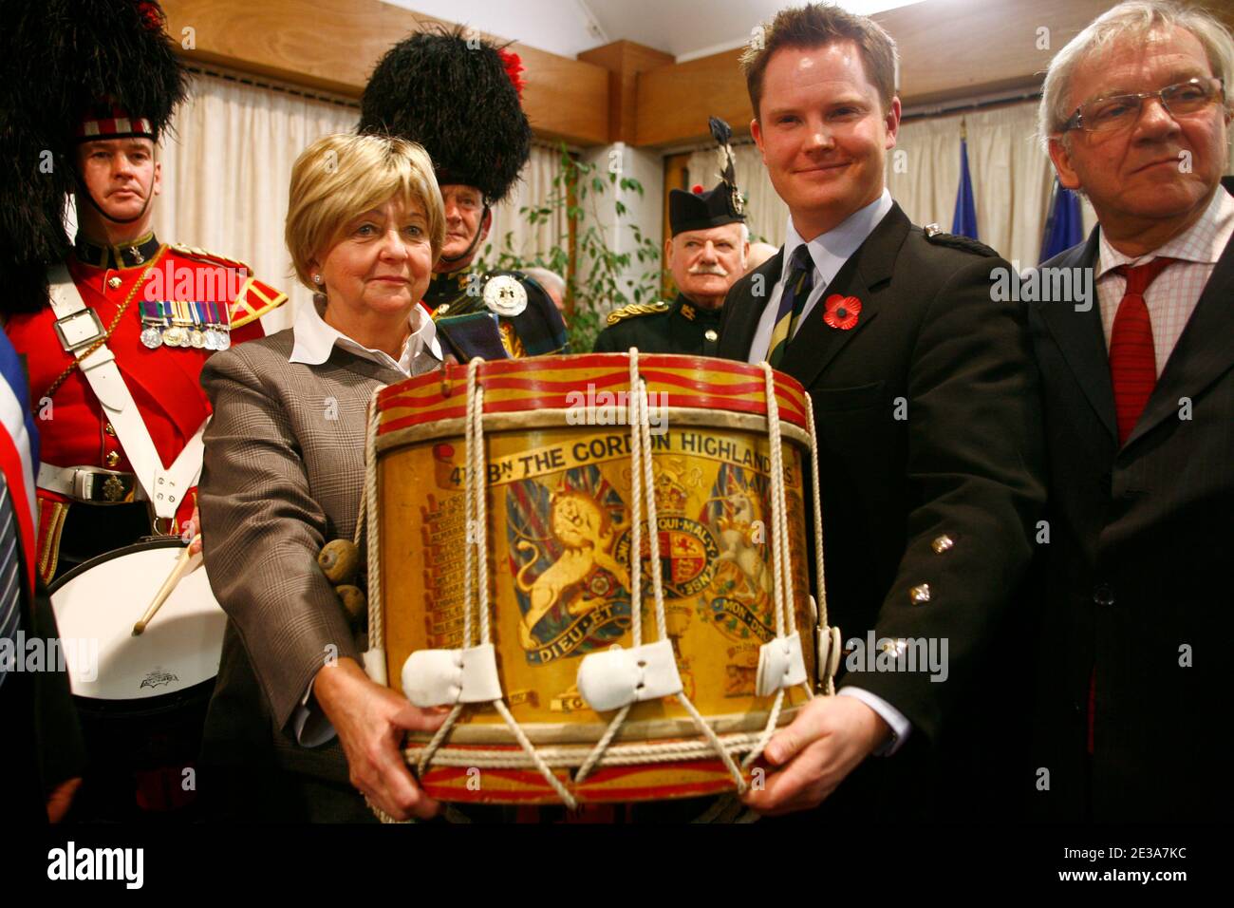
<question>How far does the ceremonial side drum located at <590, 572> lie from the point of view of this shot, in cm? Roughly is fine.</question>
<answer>about 137 cm</answer>
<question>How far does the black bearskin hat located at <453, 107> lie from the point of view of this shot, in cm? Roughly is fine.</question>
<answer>about 282 cm</answer>
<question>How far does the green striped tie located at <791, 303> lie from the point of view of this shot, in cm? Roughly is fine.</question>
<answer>about 179 cm</answer>
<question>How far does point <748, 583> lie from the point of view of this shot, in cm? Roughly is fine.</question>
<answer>about 140 cm</answer>
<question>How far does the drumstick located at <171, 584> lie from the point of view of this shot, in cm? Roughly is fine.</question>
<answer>about 204 cm</answer>
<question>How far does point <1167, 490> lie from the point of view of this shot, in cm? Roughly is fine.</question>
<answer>about 156 cm</answer>
